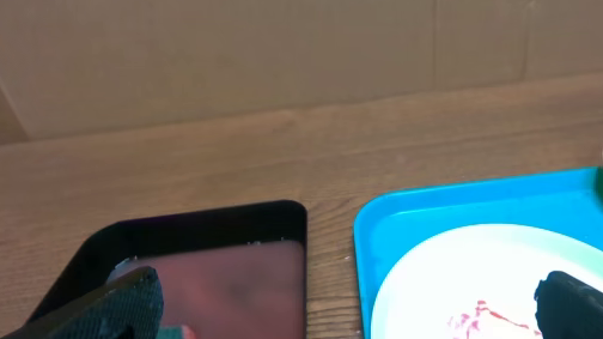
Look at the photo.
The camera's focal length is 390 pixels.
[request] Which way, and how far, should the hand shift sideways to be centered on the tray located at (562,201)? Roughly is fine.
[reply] right 0.20 m
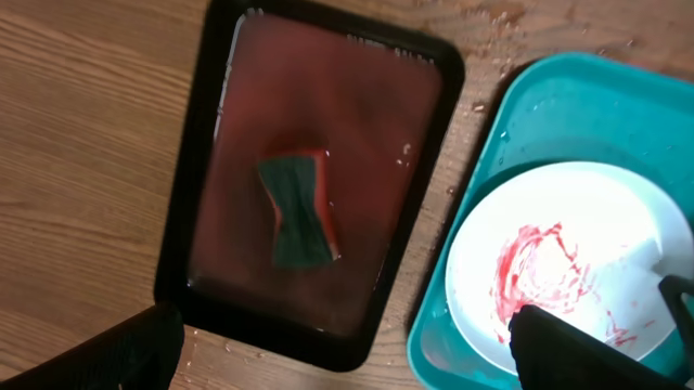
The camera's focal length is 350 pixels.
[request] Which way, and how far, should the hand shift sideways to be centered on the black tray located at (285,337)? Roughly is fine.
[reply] left 0.06 m
